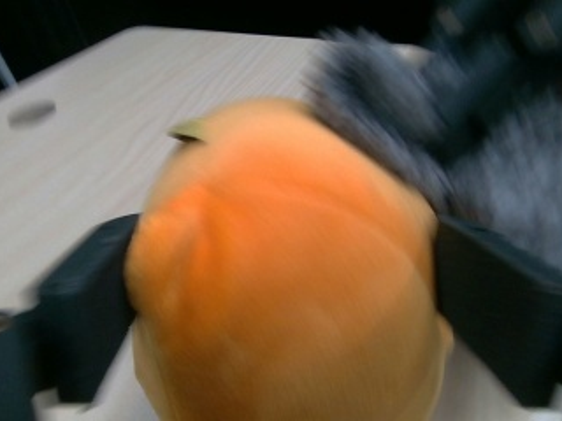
(1) How far into the scene is the spot at (x=160, y=49), counting from the camera?
Solution: 478 mm
(2) Measure the ball at (x=285, y=264) to the spot at (x=369, y=264), straight line.
Solution: 18 mm
(3) How far does the camera sit from the ball at (x=285, y=264)?
Solution: 78 mm
